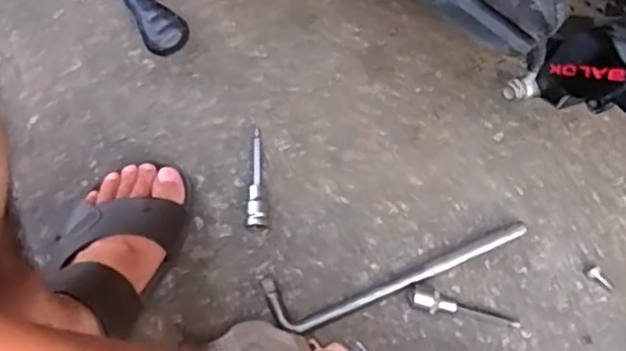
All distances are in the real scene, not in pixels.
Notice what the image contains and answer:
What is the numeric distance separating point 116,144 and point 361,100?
0.807 ft

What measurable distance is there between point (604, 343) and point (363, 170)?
0.263 metres

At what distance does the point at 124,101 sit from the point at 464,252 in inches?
14.34

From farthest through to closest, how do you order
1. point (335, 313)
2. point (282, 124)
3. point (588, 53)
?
point (282, 124) > point (335, 313) > point (588, 53)

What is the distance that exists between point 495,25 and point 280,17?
336 millimetres

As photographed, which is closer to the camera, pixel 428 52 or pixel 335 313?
pixel 335 313

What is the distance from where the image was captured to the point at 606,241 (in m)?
0.588

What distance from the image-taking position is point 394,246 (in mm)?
592

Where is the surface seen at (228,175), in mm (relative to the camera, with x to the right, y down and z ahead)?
(-82, 0, 617)

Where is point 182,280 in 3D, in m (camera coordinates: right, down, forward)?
(-0.120, 0.097, 0.589)

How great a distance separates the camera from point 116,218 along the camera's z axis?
0.558 metres

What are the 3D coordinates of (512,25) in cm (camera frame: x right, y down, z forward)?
(11.6, -8.7, 37.2)

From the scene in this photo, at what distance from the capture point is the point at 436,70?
64.7 centimetres

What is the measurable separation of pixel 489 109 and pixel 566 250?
0.153 m

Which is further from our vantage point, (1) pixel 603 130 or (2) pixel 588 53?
(1) pixel 603 130

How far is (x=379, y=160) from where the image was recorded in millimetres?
617

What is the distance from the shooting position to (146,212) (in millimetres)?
563

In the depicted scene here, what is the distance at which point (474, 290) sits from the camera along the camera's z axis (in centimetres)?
57.7

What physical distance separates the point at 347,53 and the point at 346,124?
76 mm

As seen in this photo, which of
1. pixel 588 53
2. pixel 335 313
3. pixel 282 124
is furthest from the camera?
pixel 282 124

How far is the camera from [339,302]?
0.572 meters

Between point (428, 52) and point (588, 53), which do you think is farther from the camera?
point (428, 52)

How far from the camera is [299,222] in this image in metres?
0.602
